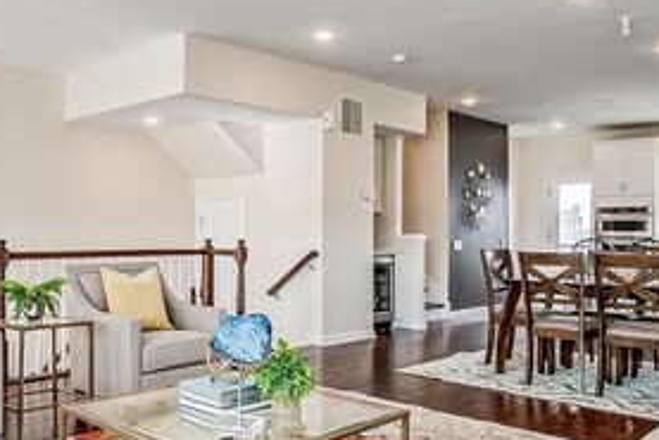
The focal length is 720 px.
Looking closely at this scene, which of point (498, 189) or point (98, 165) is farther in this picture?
point (498, 189)

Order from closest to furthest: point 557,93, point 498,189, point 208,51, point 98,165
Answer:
point 208,51 < point 98,165 < point 557,93 < point 498,189

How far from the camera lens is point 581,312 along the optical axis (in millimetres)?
5018

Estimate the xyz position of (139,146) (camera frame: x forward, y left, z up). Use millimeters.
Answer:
(7365, 2005, 769)

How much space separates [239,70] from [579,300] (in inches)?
122

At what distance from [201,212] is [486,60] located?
3.31 meters

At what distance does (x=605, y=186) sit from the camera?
1045 centimetres

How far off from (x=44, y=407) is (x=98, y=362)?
41 centimetres

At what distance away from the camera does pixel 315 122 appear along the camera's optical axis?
22.4 feet

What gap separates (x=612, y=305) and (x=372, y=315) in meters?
2.92

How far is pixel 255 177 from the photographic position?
7.36 m

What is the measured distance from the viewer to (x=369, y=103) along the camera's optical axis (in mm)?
7437

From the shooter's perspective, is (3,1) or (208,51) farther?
(208,51)

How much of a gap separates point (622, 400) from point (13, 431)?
3.73 meters

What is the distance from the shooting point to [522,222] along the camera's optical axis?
11.9 metres

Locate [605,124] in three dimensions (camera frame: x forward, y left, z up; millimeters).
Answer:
(10635, -3735, 1308)

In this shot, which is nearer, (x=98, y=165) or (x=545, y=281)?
(x=545, y=281)

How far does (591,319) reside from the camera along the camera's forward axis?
208 inches

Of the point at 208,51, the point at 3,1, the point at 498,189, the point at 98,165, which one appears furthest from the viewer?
the point at 498,189

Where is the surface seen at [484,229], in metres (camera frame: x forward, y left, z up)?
(10.10, -2.02, -0.13)

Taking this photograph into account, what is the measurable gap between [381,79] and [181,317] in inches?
145

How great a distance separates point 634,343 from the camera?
487 cm

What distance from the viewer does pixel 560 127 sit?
10863 millimetres
